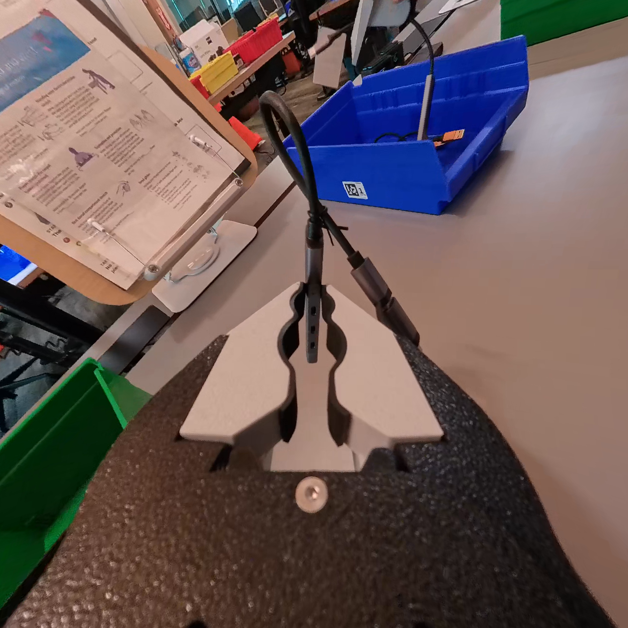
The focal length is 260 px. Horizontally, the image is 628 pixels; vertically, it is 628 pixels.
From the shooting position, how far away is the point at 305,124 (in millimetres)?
463

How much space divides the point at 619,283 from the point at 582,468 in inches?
6.27

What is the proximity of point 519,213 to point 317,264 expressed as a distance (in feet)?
0.995

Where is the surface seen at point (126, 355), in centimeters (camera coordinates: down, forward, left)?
(7.2, 46.1, 32.9)

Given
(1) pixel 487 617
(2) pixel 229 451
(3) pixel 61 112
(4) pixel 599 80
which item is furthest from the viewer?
(4) pixel 599 80

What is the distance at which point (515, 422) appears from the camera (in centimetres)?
19.8

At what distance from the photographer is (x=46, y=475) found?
30.2 centimetres

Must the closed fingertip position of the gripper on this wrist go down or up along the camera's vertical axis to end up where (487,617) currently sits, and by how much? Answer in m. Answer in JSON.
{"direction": "down", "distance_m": 0.057}

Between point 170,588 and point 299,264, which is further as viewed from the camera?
point 299,264

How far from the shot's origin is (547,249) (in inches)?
10.38

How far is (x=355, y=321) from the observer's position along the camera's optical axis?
0.105 meters

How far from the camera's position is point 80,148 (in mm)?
340

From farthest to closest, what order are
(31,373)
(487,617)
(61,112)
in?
(31,373)
(61,112)
(487,617)

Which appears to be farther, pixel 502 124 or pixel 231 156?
pixel 231 156

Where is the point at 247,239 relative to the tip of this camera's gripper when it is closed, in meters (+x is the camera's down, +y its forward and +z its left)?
(-0.130, 0.362, 0.130)

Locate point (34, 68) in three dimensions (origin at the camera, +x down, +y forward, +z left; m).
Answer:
(-0.300, 0.322, 0.342)

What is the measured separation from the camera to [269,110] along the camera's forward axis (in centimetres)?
10.2

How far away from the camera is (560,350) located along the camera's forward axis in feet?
0.695

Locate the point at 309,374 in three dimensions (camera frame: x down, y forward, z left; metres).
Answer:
(0.067, 0.292, 0.005)

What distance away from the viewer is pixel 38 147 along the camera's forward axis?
0.321 m

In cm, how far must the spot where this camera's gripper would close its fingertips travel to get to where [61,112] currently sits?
43.8

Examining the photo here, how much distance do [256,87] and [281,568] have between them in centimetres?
232.2

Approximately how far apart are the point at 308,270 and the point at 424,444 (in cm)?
9.3

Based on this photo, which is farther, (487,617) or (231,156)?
(231,156)

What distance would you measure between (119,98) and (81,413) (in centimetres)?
41.6

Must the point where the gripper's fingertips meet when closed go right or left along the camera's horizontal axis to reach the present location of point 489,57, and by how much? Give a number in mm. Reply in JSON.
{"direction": "right", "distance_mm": 230}

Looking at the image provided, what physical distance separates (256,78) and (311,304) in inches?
89.30
